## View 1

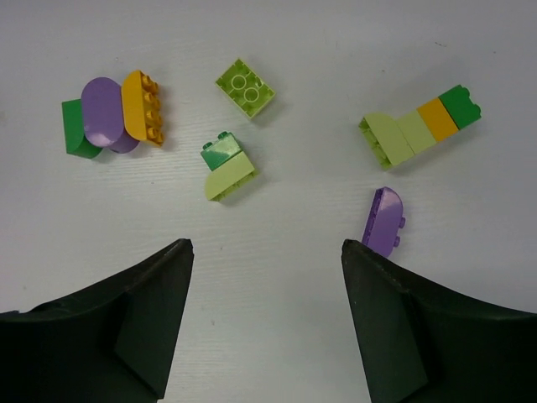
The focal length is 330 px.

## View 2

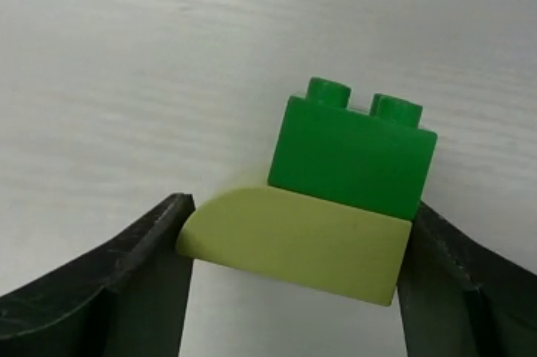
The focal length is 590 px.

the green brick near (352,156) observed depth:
12.1 cm
